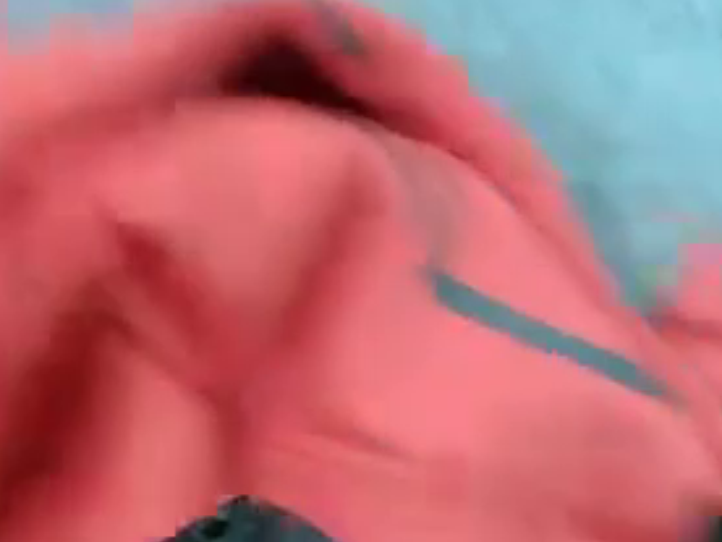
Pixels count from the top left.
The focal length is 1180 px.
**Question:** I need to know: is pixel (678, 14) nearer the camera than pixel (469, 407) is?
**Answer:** no

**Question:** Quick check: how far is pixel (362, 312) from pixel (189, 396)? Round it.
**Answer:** 0.03 metres

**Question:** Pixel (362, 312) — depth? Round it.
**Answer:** 0.21 metres

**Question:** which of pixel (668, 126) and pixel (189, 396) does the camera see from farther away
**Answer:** pixel (668, 126)

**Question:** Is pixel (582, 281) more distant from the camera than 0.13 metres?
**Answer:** yes

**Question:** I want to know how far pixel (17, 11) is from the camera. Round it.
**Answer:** 0.23 metres

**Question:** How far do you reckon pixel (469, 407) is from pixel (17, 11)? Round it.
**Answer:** 0.11 metres

